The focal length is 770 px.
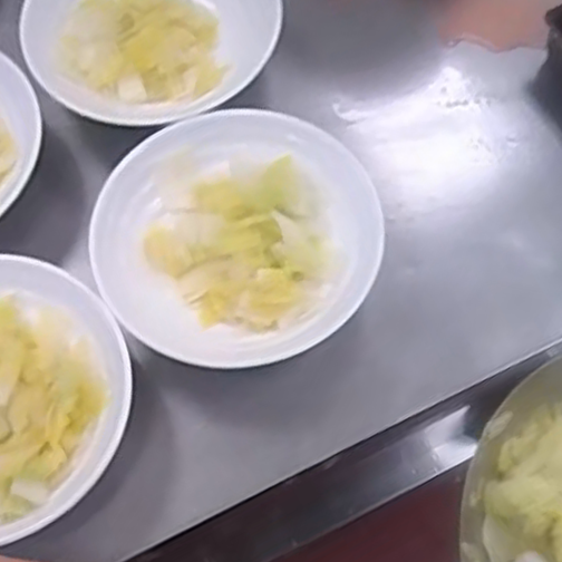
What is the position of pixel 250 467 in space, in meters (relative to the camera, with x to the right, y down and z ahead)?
(-0.024, 0.144, 0.579)

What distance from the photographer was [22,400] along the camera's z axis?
0.548 m

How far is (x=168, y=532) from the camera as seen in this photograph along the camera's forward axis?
1.821 feet

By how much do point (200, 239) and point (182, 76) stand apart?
15.5 centimetres

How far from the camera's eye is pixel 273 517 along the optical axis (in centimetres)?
115.5

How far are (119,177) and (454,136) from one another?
29.9 centimetres

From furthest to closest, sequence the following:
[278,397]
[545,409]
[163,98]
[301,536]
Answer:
[301,536] → [163,98] → [278,397] → [545,409]

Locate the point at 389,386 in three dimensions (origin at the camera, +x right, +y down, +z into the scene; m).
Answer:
(0.084, 0.083, 0.593)

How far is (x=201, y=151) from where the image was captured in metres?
0.648

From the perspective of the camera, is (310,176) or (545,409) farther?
(310,176)

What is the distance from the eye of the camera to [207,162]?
64.8 centimetres

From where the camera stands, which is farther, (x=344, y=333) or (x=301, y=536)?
(x=301, y=536)

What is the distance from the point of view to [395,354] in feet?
2.000

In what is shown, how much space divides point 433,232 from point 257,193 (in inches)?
6.23

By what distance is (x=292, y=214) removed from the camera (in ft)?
2.084

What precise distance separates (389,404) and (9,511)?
28.9 cm

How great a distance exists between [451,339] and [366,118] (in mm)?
232

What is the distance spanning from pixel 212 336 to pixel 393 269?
0.165 metres

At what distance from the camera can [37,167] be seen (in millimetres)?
636

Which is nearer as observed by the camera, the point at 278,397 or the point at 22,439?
the point at 22,439

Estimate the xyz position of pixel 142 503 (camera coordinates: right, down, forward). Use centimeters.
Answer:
(-10.5, 16.9, 56.3)

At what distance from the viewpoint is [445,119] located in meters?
0.724

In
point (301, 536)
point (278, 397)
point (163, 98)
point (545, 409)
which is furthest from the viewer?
point (301, 536)
